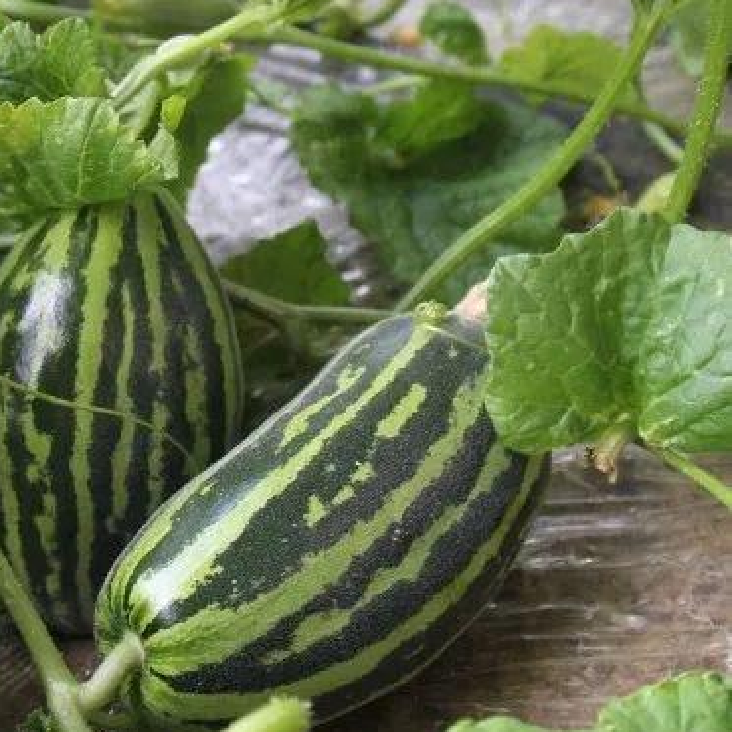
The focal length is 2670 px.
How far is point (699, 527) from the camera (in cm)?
97.7
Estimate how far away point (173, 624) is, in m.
0.858
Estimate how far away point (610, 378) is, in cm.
86.8
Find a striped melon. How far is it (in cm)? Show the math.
Pixel: (327, 539)
Endpoints: (137, 705), (485, 365)
Size in the image = √((485 − 137)² + (705 − 365)²) = 487 px
Physical size ≈ 15.9 cm
Depth = focal length × physical size ÷ size in the image = 2670 × 15.9 ÷ 487 = 87.2 cm
